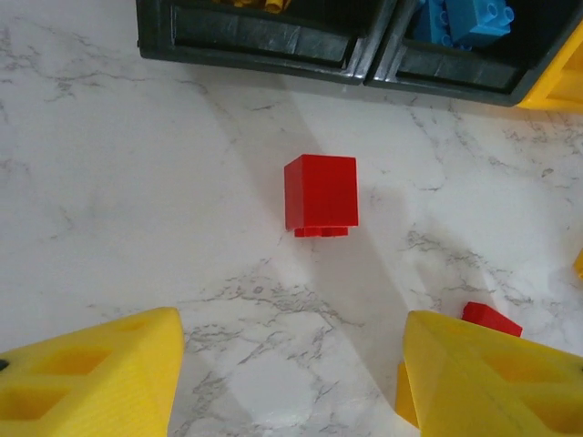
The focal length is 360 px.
- direct distance the red brick at 321,194–pixel 147,195: 0.09 m
- estimated depth of the red brick at 321,194: 0.19 m
- pixel 325,55 camera range: 0.19 m
- pixel 328,177 depth estimate: 0.19 m
- far object pixel 471,186 vs pixel 147,195: Pixel 471,186
